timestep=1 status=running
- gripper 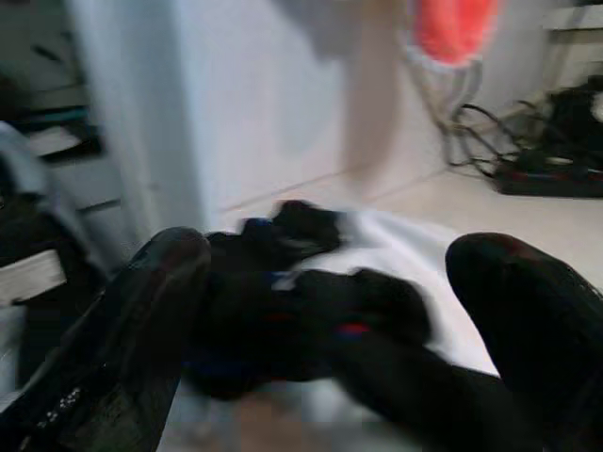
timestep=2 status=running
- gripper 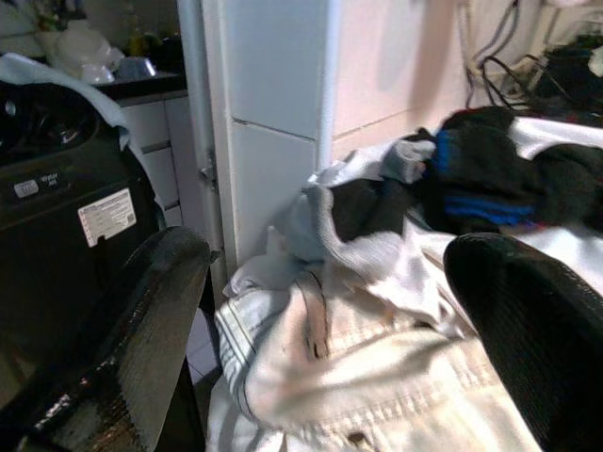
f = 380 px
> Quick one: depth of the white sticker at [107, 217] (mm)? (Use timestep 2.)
441mm.
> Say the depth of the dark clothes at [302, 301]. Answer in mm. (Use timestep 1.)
160mm.
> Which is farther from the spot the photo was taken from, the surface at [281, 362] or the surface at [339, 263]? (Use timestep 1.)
The surface at [339, 263].
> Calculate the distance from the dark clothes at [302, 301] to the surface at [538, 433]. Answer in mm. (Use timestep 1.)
100mm.
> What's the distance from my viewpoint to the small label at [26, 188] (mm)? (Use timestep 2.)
368mm.
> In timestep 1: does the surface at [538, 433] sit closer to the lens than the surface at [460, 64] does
Yes.
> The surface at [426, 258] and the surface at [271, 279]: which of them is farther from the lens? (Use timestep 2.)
The surface at [271, 279].
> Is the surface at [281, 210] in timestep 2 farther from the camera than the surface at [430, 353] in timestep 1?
Yes.
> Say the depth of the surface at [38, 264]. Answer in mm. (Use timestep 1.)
455mm.
